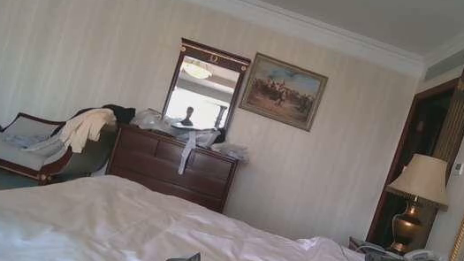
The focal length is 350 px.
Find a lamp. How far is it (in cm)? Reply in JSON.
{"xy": [421, 182], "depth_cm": 236.7}
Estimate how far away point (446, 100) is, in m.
3.337
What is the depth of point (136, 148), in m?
3.252
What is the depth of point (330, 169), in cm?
380.8
